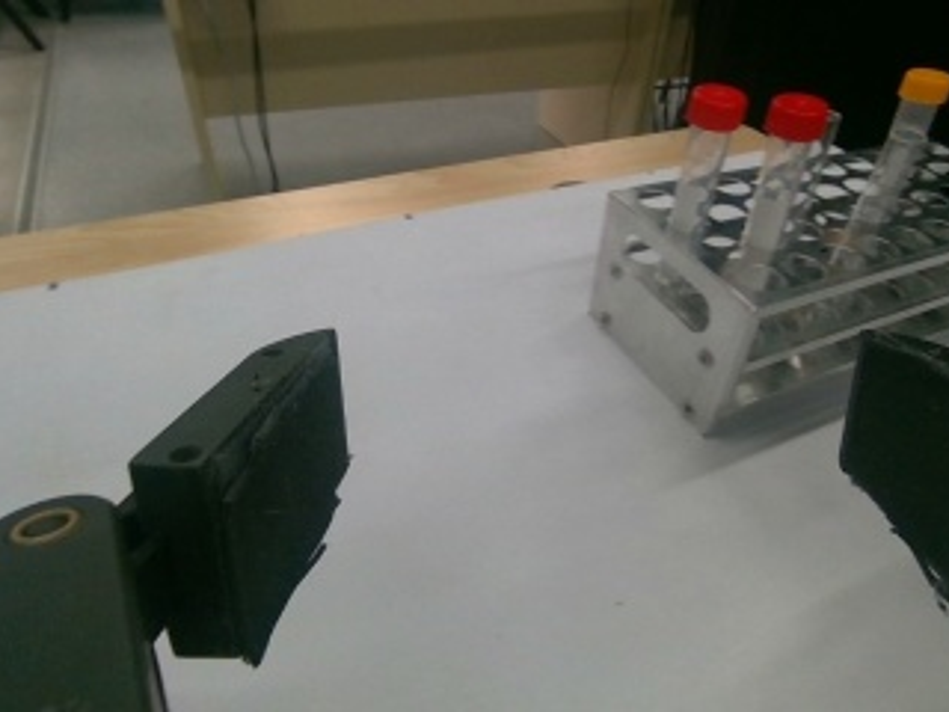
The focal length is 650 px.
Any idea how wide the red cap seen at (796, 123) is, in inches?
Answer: 0.8 inches
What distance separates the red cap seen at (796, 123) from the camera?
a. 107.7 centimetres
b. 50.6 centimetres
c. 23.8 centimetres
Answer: c.
